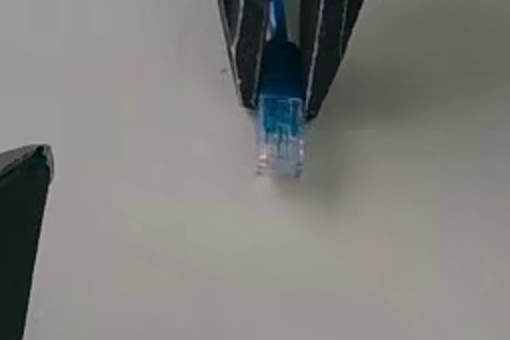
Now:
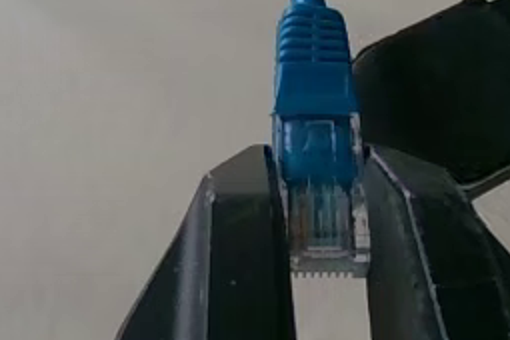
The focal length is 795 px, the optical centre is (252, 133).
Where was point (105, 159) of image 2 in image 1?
out of view
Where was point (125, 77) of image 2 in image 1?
out of view
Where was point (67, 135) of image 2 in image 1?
out of view
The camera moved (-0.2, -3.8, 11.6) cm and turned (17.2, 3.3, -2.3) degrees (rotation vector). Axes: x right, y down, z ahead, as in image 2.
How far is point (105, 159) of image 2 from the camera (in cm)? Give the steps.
Match in image 1: out of view, so can't triangulate
Depth ≈ 20.0 cm
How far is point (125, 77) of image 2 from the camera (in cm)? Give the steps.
Match in image 1: out of view, so can't triangulate
Depth ≈ 22.7 cm
